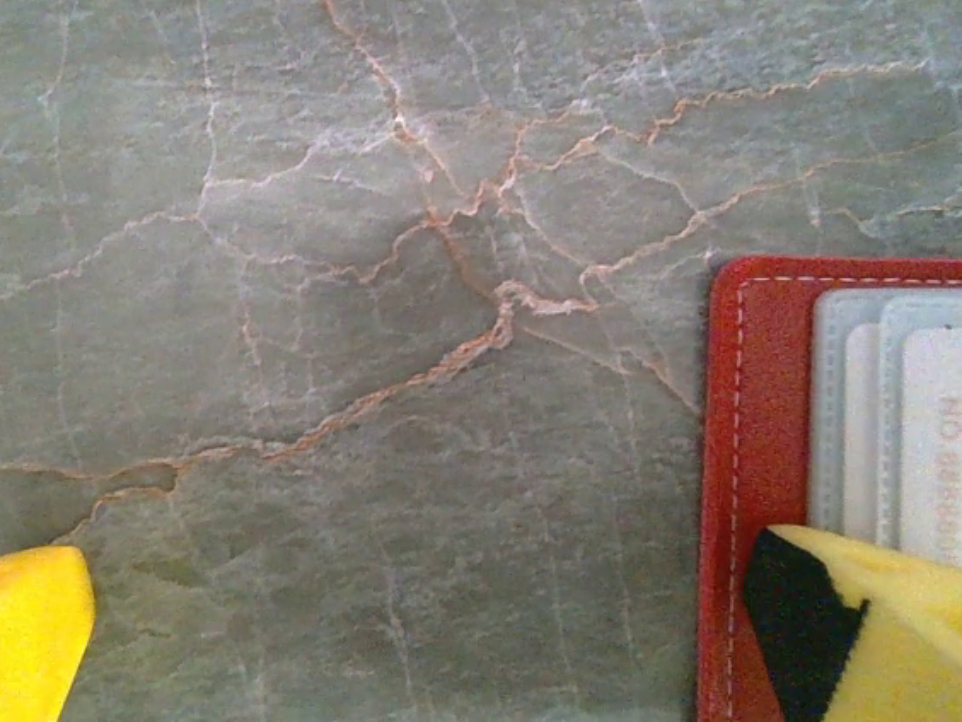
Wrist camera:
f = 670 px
side offset from the jaws to the white card @ (930, 518): right by 0.070 metres
the card holder @ (766, 296) lateral position vs fingertips: right by 0.049 metres
up-down alignment to the white card @ (930, 518), tool frame: up by 0.008 metres
forward distance from the gripper tips along the gripper's pointing direction to the card holder @ (766, 296): 0.018 metres
distance camera to the white card @ (930, 518): 0.090 metres
